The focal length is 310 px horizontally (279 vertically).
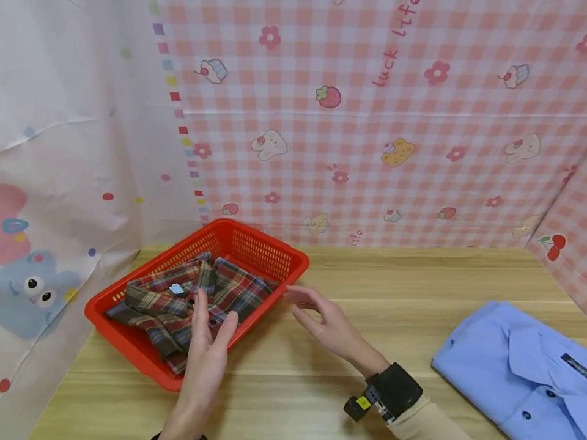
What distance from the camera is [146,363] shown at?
1.486 ft

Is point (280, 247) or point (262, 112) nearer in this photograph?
point (262, 112)

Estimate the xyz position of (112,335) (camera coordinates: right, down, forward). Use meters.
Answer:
(-0.291, 0.206, 0.493)

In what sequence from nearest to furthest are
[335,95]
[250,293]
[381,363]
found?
[381,363]
[335,95]
[250,293]

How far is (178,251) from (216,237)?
10.9 centimetres

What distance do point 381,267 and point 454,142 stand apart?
1.152ft

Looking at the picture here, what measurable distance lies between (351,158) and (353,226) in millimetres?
207

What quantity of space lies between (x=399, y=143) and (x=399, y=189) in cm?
12.3

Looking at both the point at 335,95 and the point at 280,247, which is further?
the point at 280,247

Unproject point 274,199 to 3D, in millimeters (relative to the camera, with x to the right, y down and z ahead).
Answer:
(-44, -53, 706)

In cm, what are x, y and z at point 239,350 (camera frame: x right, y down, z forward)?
(-10.1, 27.2, 57.4)

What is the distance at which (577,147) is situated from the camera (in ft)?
2.035

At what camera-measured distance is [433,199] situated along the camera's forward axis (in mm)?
693

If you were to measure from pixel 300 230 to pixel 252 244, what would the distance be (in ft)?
0.431

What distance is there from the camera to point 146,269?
1.986 feet

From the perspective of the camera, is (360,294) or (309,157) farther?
(360,294)

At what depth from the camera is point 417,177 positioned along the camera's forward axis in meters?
0.658

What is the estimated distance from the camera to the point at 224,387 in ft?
1.716

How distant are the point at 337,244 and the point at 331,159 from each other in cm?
26.9

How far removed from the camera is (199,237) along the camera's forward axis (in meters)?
0.693

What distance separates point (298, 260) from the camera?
2.054 feet

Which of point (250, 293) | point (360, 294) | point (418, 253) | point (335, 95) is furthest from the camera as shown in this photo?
point (418, 253)

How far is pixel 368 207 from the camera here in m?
0.716
